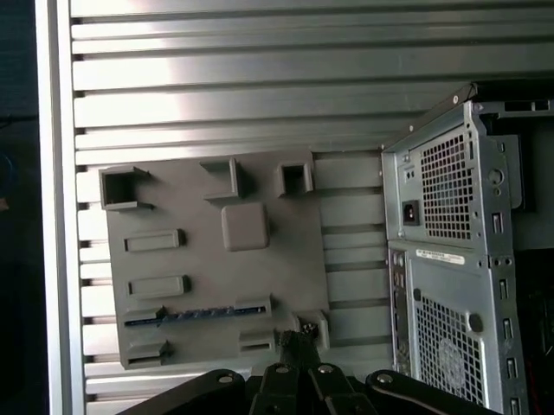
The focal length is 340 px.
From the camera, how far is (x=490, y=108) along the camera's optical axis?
20.0 cm

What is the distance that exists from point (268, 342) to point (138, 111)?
272 mm

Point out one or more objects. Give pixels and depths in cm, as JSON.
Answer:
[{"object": "memory stick", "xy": [195, 316], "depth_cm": 33.5}, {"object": "small corner block", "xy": [312, 325], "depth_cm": 34.1}, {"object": "tray", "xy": [441, 260], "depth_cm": 24.4}]

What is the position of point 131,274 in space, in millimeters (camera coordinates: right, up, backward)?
(-148, -64, -349)

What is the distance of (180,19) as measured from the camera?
1.203ft

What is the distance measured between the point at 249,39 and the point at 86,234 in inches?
10.65

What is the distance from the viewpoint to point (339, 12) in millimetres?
371

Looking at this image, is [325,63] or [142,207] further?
[325,63]

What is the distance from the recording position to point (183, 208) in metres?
0.352

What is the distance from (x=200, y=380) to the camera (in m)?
0.101

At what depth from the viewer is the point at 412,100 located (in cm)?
37.0

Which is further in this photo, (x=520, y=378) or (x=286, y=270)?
(x=286, y=270)

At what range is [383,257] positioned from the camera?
0.363 m

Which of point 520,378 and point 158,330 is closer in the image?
point 520,378

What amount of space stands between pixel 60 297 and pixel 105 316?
0.169 ft

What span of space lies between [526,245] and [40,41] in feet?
1.567

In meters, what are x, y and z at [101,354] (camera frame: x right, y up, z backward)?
(-0.181, -0.148, -0.352)

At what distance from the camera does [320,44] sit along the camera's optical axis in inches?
14.55
